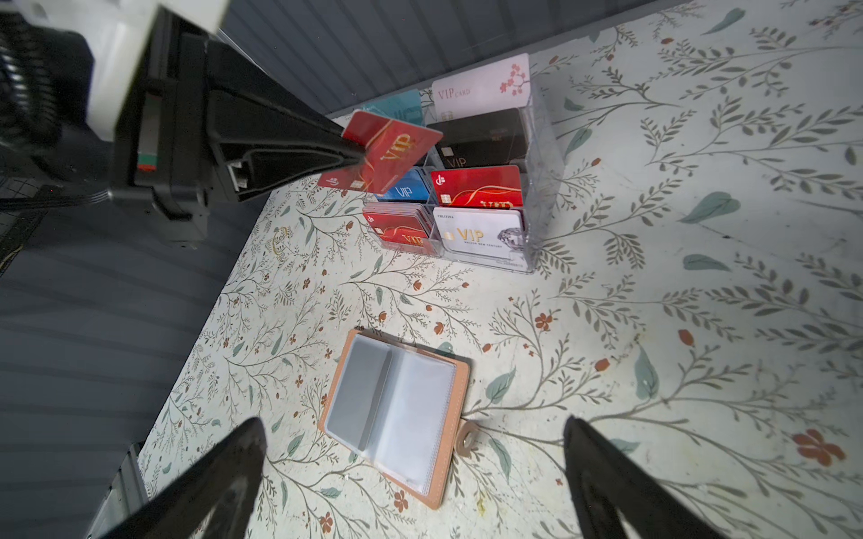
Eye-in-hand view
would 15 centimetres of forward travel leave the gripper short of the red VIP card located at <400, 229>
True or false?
True
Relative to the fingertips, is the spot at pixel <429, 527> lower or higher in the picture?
Lower
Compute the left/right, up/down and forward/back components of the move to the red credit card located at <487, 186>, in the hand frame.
6 centimetres to the right, 3 centimetres up, 19 centimetres forward
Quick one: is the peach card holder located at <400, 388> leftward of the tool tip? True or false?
True
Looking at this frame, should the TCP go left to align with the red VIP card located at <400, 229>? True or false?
True
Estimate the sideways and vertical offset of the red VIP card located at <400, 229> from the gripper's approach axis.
1 centimetre to the left, 3 centimetres down
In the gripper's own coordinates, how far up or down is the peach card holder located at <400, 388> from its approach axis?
14 centimetres down
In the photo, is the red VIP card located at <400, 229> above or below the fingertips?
Above
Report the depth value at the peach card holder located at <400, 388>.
28 centimetres
